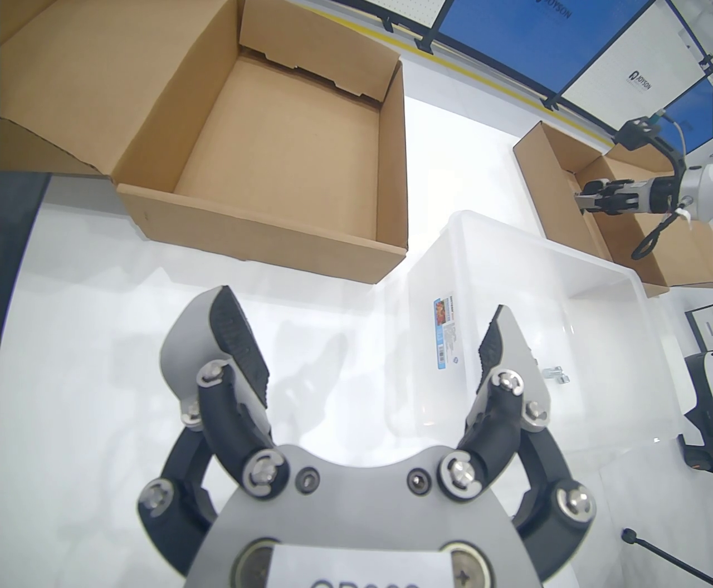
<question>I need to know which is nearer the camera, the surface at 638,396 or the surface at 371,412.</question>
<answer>The surface at 371,412.</answer>
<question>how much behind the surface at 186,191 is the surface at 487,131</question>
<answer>24.4 cm.</answer>
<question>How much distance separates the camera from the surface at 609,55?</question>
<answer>189.7 cm.</answer>
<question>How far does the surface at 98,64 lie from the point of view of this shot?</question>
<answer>20.5 cm.</answer>
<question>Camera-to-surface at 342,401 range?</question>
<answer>23.2 cm.</answer>
